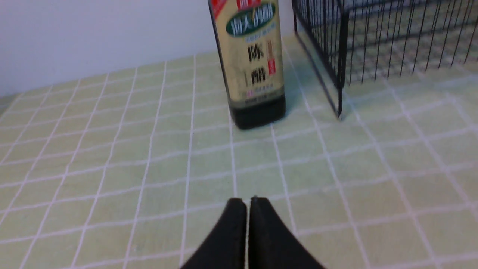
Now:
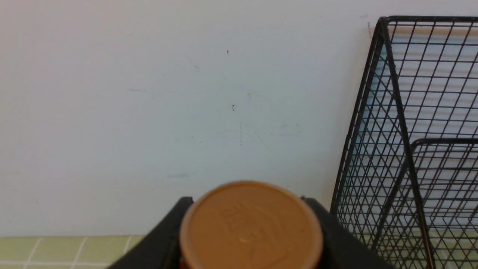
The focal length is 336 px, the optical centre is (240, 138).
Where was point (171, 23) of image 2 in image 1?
out of view
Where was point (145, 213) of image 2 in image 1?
[166, 44]
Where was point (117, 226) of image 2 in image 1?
[149, 60]
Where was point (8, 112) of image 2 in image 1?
out of view
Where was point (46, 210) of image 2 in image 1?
[102, 53]
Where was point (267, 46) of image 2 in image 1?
out of view
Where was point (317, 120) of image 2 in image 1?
out of view
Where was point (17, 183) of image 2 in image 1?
[80, 31]
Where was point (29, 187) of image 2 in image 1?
[88, 34]
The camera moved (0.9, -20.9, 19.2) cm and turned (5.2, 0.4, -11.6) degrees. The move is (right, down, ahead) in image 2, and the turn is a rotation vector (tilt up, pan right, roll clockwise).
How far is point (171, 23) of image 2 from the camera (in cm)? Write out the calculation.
In image 1: out of view, so can't triangulate
Depth by eye ≈ 26.1 cm
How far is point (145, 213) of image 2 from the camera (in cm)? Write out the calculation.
In image 1: (166, 44)
Lens distortion: small
Without the rotation = (166, 44) rotated by (-5.2, -0.4, 11.6) degrees = (182, 63)
Disparity in y = 63 - 213 = -150 px
Pixels from centre = 63 - 138 = -75 px
Depth = (focal length × move down - pixels from centre × move ahead) / disparity = (336 × (-20.9) - (-75) × 19.2) / (-150) = (-7022.4 - (-1440)) / (-150) = -5582.4 / (-150) = 37.2 cm
